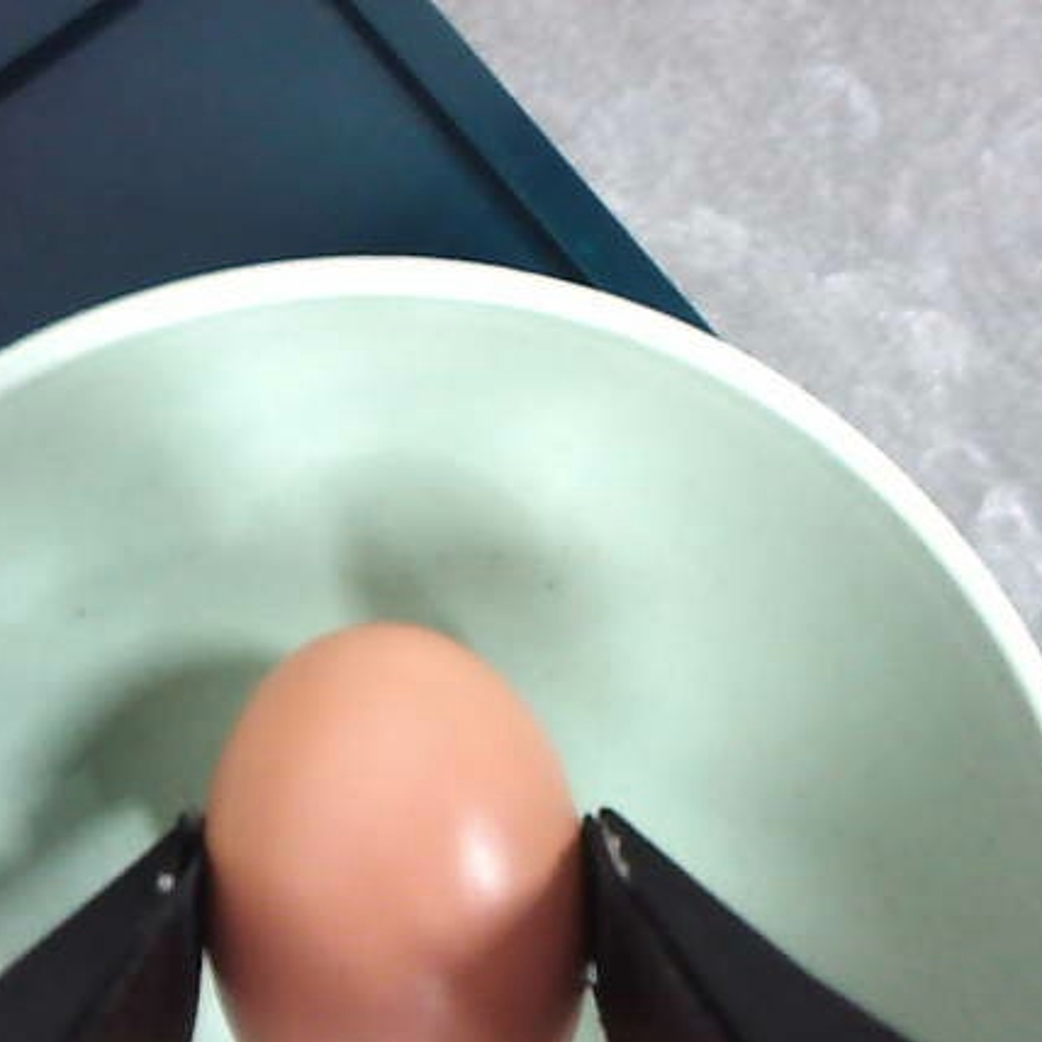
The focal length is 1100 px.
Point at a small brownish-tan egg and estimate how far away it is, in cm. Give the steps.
Pixel: (395, 875)
Endpoints: (213, 903), (580, 888)
Size in the image = √((580 - 213)² + (903 - 888)²) = 367 px
Real size ≈ 3.8 cm
Distance from the camera = focal length · real size / size in the image = 1100 · 3.8 / 367 = 11.4 cm
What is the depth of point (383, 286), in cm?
10.0
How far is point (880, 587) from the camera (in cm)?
11.3
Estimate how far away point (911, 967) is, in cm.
11.7
